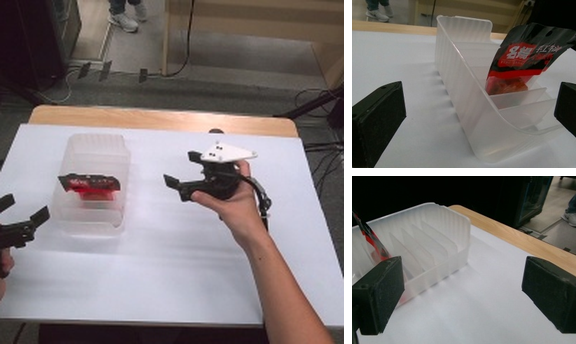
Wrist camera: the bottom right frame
Find the distance between point <495, 280> and the camera. (in centimetres) Leave out the unit.

28.2

Find the distance between point <383, 326> and the camera. (in centimetres) Leave out the unit.

6.9

Find the distance between point <468, 244> and the camera. (in centimetres) Leave out the unit.

28.1

